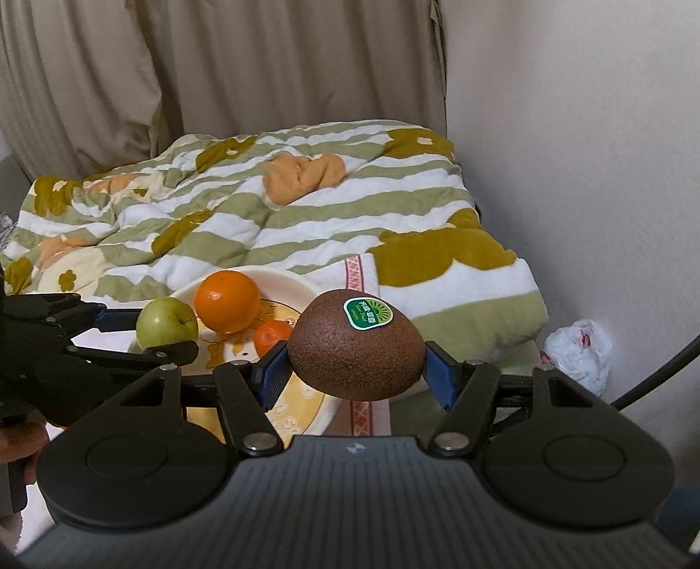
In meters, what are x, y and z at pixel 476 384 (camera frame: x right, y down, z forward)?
(0.034, 0.031, 0.081)

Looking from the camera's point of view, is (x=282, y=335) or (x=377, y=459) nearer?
(x=377, y=459)

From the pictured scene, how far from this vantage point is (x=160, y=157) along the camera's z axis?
1079 mm

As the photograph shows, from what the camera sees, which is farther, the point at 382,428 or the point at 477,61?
the point at 477,61

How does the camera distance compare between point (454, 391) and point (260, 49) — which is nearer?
point (454, 391)

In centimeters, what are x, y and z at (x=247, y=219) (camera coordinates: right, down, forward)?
(-23.9, -11.2, 70.4)

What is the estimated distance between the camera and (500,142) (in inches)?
30.80

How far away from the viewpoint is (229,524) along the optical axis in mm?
35

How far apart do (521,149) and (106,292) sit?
1.048m

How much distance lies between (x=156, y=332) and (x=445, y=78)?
1216 millimetres

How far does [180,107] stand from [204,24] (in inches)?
14.53

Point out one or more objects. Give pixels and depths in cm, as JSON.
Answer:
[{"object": "crumpled white bag", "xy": [578, 350], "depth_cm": 49.0}, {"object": "green sticker", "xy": [368, 313], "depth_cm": 12.6}, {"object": "brown kiwi", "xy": [346, 355], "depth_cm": 11.7}, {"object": "apple", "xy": [166, 323], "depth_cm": 21.4}, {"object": "striped flowered quilt", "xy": [285, 228], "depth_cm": 72.2}, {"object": "beige curtain", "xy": [219, 79], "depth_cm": 108.9}]

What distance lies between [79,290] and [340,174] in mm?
764

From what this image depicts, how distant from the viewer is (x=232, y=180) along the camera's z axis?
88.0 centimetres

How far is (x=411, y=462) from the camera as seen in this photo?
0.051 metres

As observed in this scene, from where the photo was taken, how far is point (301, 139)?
1.033 m

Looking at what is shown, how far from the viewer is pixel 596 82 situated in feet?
1.198

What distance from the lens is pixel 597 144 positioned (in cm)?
41.9
